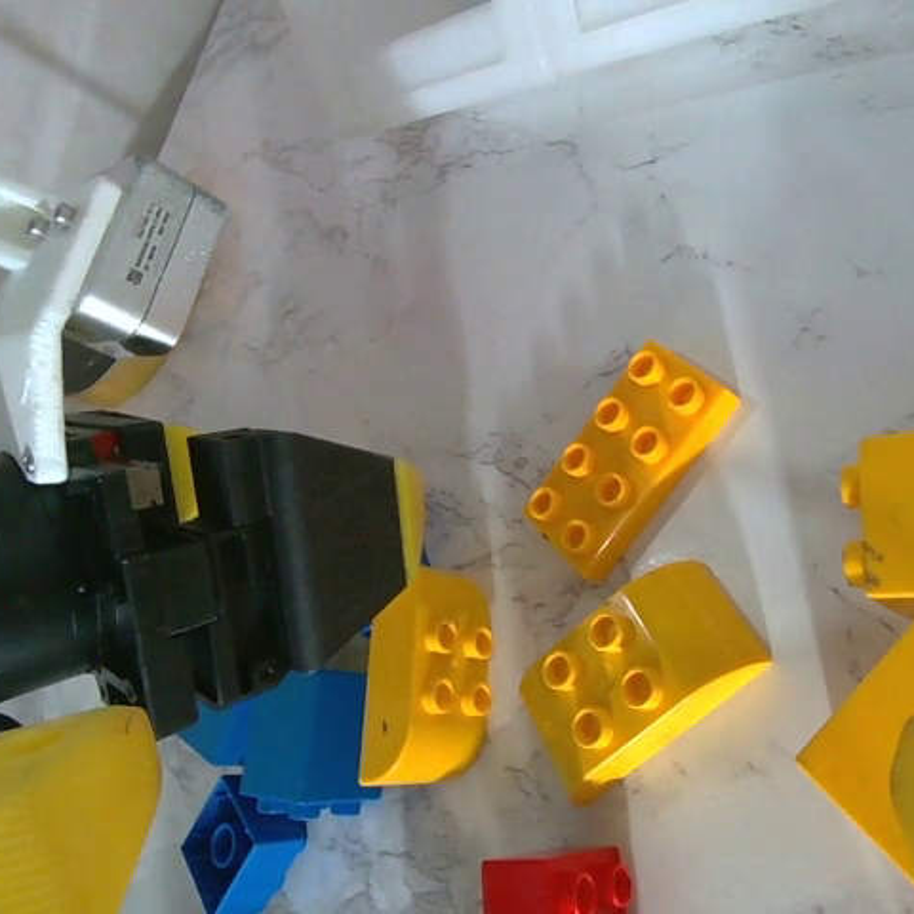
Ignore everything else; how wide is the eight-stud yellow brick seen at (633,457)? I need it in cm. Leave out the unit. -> 3.2
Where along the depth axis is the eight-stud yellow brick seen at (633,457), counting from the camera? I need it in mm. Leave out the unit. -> 205
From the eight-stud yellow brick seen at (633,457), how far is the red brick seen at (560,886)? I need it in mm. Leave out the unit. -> 105
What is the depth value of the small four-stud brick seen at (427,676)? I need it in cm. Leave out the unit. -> 20.6
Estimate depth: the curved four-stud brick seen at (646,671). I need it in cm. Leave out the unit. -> 17.1
